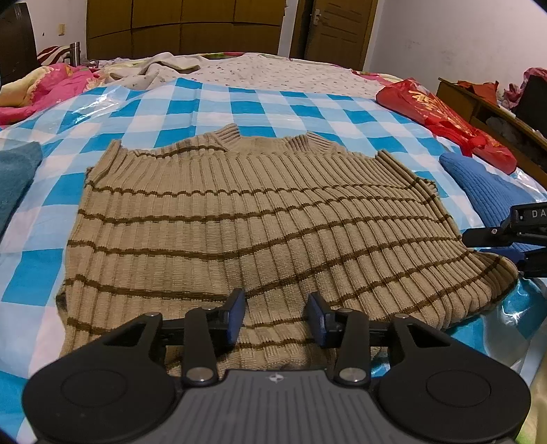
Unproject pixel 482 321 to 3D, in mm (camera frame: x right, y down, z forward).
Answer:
(172, 79, 148)

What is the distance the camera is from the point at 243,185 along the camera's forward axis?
221mm

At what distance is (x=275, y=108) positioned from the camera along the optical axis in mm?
434

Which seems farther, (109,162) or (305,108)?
(305,108)

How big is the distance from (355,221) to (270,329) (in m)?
0.107

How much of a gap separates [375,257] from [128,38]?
242.0 cm

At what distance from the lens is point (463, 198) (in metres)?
0.302

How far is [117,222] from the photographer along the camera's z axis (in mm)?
160

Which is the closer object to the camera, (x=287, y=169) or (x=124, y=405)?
(x=124, y=405)

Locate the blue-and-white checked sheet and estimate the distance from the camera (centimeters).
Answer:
(190, 106), 39.4 centimeters

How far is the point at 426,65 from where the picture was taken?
1.756 meters

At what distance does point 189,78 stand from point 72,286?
50.1 centimetres

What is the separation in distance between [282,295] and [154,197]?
121 millimetres

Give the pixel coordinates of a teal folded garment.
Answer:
(11, 183)

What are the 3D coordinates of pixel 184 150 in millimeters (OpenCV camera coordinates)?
(-95, -77, 258)

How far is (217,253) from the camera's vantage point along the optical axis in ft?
0.529

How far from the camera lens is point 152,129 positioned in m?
0.329

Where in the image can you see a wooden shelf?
(500, 117)

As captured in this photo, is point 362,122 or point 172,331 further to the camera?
point 362,122

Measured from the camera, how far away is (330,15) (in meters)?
2.044
